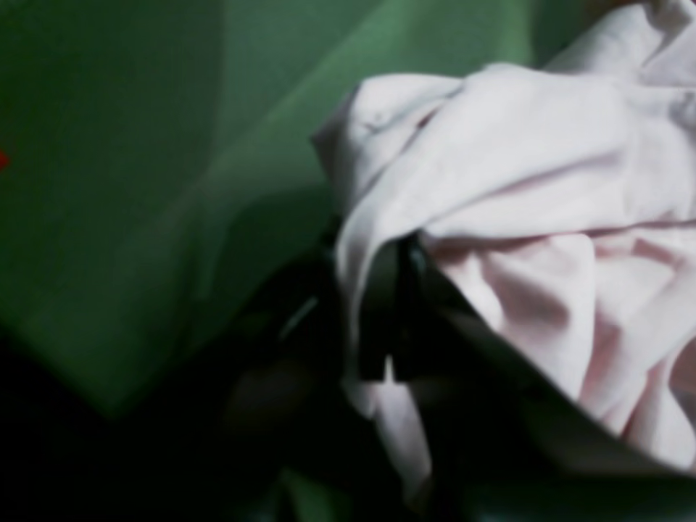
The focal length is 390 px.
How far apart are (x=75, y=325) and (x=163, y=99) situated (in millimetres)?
106

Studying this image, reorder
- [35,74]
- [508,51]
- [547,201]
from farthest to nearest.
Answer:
[508,51], [35,74], [547,201]

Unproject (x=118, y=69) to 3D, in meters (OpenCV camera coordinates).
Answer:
(-0.105, -0.088, 0.185)

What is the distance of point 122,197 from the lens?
17.4 cm

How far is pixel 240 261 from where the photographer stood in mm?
177

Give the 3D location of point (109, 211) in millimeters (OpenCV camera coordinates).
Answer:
(-102, -21, 172)

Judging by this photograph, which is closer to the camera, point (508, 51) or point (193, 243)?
point (193, 243)

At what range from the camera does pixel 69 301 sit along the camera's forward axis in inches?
6.41

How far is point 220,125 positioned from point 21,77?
0.087 m

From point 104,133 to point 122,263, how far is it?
6.0 cm

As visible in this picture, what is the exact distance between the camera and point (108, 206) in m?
0.173

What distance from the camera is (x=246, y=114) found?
191 mm

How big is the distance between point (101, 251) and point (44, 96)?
7.6 cm

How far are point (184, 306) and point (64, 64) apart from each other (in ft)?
0.405

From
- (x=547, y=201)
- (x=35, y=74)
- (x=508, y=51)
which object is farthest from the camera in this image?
(x=508, y=51)

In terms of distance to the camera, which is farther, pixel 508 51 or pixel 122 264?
pixel 508 51

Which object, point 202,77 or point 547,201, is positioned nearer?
point 547,201

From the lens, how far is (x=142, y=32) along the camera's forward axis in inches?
7.46

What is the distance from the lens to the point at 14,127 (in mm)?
172

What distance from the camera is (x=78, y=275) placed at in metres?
0.165

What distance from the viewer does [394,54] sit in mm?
210

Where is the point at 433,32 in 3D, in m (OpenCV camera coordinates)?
(0.048, -0.127, 0.217)

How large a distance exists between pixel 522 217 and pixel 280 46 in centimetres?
14.7
